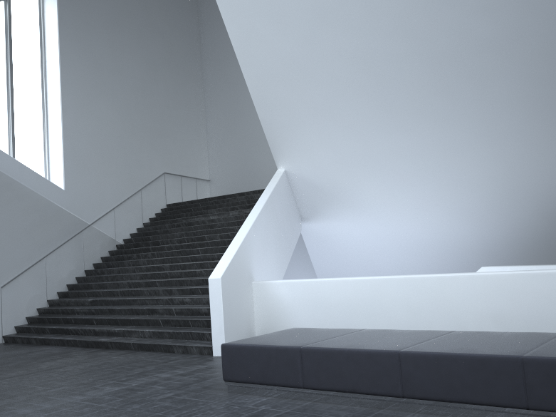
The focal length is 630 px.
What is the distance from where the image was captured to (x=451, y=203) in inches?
542

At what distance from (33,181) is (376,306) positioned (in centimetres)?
967

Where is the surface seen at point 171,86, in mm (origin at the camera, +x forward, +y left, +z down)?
(22701, 3886, -4430)

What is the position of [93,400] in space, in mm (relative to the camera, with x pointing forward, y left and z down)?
(7532, 2201, 2283)

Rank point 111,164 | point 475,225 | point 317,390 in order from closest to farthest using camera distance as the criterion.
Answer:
point 317,390 → point 475,225 → point 111,164

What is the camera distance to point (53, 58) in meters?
17.2

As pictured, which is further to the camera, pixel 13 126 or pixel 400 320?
pixel 13 126

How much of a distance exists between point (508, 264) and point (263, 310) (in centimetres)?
606

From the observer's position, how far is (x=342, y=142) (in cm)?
1392

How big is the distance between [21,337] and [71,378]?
5514mm

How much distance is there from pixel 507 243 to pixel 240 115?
12.6 m

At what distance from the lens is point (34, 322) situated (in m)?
15.0

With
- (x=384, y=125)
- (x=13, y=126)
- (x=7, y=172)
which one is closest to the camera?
(x=384, y=125)

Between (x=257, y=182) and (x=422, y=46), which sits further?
(x=257, y=182)

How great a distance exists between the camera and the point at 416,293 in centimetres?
1013

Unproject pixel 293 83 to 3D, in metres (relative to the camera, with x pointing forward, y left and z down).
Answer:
(13.13, -0.33, -2.60)

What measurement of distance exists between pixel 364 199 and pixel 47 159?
8.66m

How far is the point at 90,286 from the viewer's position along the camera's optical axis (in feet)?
52.5

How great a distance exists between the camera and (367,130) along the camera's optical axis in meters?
13.2

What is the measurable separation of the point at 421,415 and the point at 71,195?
1332 cm

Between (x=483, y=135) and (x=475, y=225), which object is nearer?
(x=483, y=135)

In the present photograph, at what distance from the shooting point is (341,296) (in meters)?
11.0

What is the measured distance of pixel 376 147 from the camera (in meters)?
13.5
